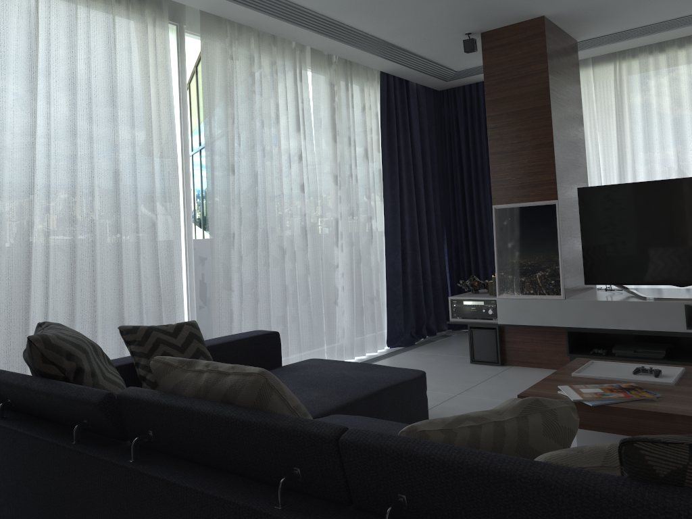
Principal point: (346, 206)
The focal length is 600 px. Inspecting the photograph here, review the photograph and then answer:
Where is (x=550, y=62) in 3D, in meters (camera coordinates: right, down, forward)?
(1.49, -1.05, 4.36)

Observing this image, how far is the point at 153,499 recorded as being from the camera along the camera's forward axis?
1.50m

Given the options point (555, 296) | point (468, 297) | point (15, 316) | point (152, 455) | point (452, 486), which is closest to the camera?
point (452, 486)

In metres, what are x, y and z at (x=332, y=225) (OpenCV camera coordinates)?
(-0.11, 0.16, 4.86)

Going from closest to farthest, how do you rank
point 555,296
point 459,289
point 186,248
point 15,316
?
point 15,316 → point 186,248 → point 555,296 → point 459,289

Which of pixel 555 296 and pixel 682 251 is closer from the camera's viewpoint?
pixel 682 251

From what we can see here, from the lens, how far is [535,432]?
4.03 feet

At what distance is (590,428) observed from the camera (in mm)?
2239

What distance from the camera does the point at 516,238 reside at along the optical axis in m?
4.42

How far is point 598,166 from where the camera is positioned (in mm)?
5520

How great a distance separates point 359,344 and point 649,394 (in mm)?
3008

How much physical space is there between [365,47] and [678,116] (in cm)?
274

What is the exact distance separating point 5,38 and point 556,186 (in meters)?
3.53

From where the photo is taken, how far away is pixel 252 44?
14.1 feet

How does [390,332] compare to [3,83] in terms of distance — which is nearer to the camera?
[3,83]

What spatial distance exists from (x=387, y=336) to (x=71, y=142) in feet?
10.7

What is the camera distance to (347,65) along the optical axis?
17.0ft

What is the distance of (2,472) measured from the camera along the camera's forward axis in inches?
79.6

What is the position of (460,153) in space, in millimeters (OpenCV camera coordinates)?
(1211, -562, 6313)

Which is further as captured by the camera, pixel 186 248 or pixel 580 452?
pixel 186 248

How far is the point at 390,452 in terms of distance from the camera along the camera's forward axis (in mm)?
1149

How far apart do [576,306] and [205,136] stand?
2772 millimetres

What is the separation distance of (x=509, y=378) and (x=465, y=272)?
2.15 metres
